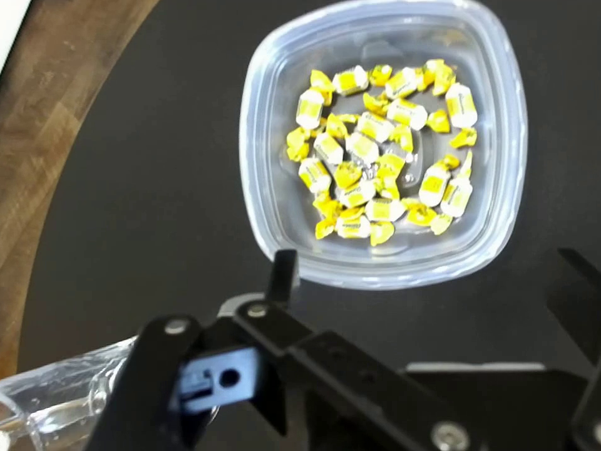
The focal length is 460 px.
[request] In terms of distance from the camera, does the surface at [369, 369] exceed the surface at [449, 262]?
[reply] no
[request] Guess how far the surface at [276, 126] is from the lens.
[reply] about 12.6 inches
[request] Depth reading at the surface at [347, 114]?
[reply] about 13.2 inches
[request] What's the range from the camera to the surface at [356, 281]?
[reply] about 11.7 inches
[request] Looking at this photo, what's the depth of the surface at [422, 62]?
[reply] about 12.4 inches
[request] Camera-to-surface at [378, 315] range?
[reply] about 13.0 inches
